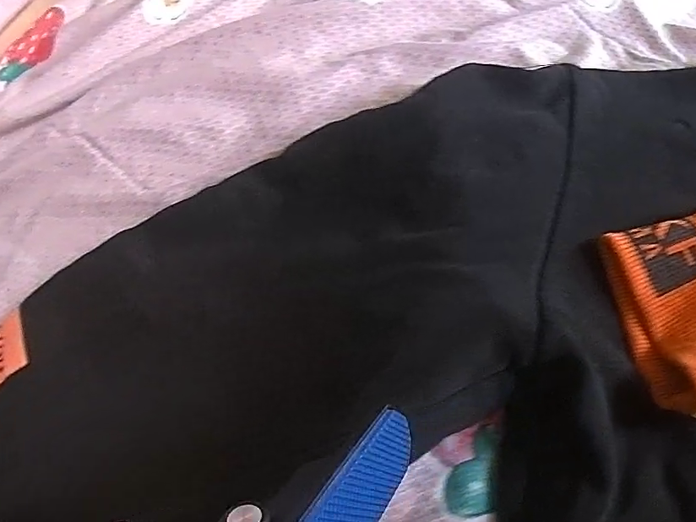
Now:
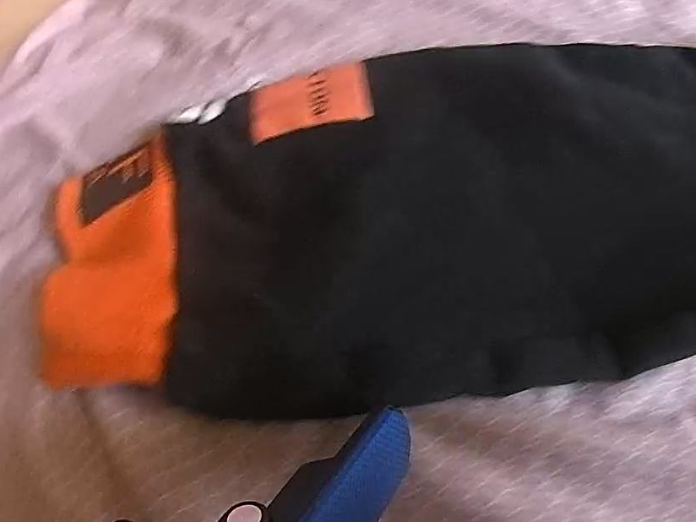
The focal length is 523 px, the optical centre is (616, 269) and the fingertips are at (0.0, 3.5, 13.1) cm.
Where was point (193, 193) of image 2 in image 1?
out of view
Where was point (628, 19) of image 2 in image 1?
[227, 142]
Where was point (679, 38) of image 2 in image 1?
[278, 141]
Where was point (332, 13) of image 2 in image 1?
[10, 252]
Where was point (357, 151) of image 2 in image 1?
[28, 398]
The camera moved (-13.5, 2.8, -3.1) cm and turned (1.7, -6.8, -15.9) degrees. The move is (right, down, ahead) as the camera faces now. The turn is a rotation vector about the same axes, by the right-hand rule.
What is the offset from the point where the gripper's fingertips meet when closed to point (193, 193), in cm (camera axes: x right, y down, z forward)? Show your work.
In image 1: out of view, so can't triangulate
Estimated depth ≈ 11.8 cm
Right of the camera ≈ -12.7 cm
Down from the camera ≈ -2.3 cm
From the fingertips = (right, down, depth) − fingertips = (-12.7, -2.3, 11.8) − (0.0, 3.5, 13.1) = (-12.7, -5.8, -1.3) cm
If I closed now, would that point be between the fingertips? no
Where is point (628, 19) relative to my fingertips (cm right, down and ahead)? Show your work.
In image 1: (227, 142)
Lens distortion: too large to triangulate
Estimated depth ≈ 22.9 cm
Right of the camera ≈ 0.6 cm
Down from the camera ≈ -11.9 cm
From the fingertips = (right, down, depth) − fingertips = (0.6, -11.9, 22.9) − (0.0, 3.5, 13.1) = (0.6, -15.4, 9.8) cm
If I closed now, would that point be between the fingertips? no
